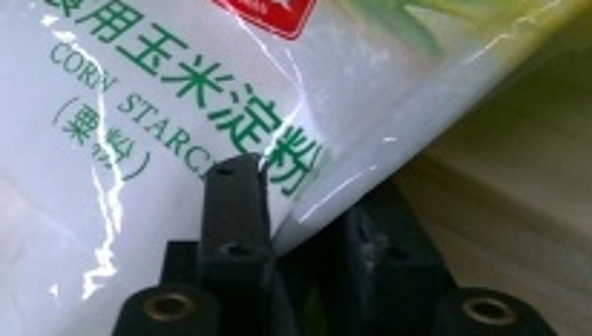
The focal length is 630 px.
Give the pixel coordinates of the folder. no folder in view
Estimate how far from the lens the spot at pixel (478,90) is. approximately 82 millimetres
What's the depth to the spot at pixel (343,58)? approximately 92 millimetres
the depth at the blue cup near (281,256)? can't see any blue cup
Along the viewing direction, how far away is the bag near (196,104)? approximately 94 millimetres
